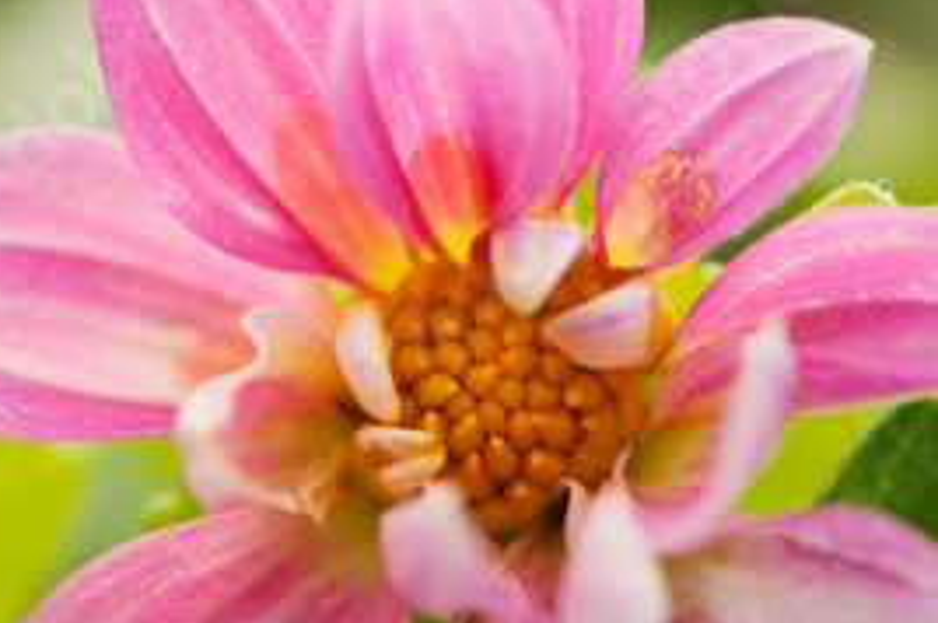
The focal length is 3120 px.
Any idea how far the elongated pink petal near 40,292 is from the orange disc floret near 505,390? (Unit: cm) No need to be exact. Around 3 centimetres.
What depth does the camera see the orange disc floret near 505,390 at? (Unit: cm) No need to be exact. Around 19 centimetres.
Looking at this photo, what's the depth of the elongated pink petal near 40,292? (Unit: cm) No need to be exact. Around 19 centimetres.
